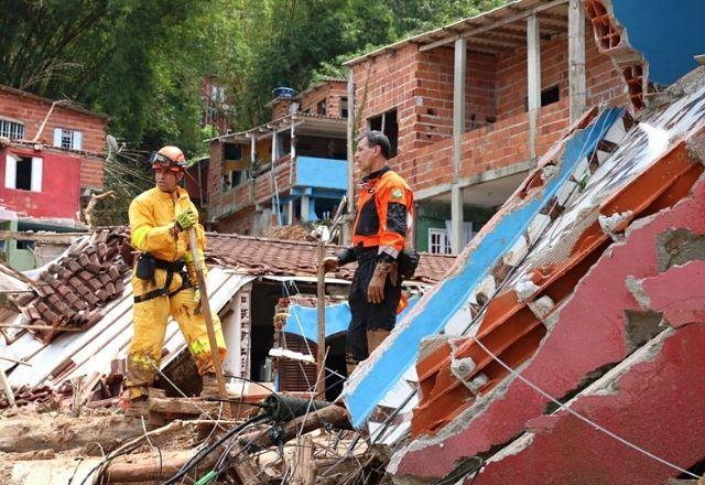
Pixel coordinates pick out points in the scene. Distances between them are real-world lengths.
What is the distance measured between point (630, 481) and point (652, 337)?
551 millimetres

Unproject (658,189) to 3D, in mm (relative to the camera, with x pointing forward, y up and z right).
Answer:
(4715, 212, 1210)

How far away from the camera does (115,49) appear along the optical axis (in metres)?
35.1

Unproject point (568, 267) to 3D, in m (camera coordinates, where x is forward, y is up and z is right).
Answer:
(4.88, -0.10, 0.89)

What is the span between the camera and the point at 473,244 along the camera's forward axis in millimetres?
6676

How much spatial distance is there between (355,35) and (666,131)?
32222 mm

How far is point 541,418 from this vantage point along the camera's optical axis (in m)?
4.66

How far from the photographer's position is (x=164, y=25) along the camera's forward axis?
35.4 m

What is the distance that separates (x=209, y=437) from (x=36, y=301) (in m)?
7.60

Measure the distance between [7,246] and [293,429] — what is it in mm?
24956

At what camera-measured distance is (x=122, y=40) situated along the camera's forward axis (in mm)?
34500

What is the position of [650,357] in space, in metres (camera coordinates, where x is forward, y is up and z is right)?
(4.45, -0.43, 1.11)

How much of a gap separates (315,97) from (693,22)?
3010 centimetres

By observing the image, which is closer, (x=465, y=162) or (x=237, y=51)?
(x=465, y=162)

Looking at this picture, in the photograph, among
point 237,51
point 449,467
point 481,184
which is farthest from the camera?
point 237,51

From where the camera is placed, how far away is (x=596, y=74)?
20125 mm

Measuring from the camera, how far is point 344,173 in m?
34.7

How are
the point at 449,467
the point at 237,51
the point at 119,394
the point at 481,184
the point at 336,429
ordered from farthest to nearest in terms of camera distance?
the point at 237,51
the point at 481,184
the point at 119,394
the point at 336,429
the point at 449,467

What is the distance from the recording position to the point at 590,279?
15.2 ft

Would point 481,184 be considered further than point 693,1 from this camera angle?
Yes

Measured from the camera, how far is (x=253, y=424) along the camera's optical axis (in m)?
6.25

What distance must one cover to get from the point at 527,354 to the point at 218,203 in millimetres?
36097

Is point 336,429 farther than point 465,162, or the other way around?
point 465,162
